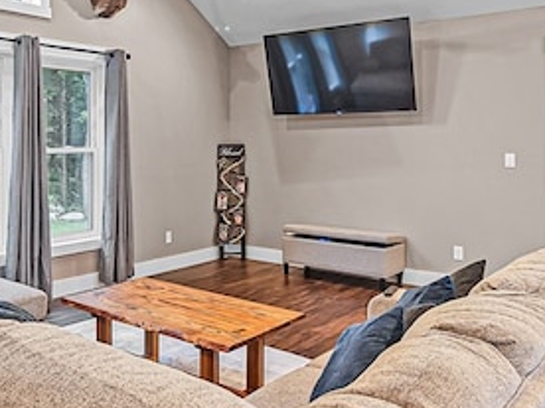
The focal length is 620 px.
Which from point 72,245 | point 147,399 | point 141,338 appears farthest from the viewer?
point 72,245

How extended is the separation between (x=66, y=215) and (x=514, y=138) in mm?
3685

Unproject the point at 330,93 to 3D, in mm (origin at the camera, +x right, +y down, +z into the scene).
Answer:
(515, -1034, 5771)

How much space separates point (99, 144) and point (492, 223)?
332 centimetres

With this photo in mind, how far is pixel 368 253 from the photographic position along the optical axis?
552 centimetres

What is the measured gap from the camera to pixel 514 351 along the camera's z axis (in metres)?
1.47

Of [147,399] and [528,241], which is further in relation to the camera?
[528,241]

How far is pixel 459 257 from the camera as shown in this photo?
5.52m

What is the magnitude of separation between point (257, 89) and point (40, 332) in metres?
5.36

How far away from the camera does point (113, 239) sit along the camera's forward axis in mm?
5092

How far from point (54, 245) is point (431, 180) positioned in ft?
10.6

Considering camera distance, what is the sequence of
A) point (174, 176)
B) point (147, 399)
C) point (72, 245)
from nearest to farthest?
point (147, 399), point (72, 245), point (174, 176)

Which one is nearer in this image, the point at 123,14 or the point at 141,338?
the point at 141,338

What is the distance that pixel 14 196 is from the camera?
13.9ft

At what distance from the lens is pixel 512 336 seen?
4.81 feet

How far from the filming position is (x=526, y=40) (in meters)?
5.06

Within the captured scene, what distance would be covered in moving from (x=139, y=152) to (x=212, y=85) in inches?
50.4

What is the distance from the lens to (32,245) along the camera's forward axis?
4333 millimetres

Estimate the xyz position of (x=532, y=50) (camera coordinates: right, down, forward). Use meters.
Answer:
(1.97, -1.21, 5.05)

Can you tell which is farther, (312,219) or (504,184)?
(312,219)

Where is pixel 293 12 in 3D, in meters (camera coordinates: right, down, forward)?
(0.18, -1.80, 5.74)

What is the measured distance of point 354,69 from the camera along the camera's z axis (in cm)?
559

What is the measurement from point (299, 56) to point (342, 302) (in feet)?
7.56
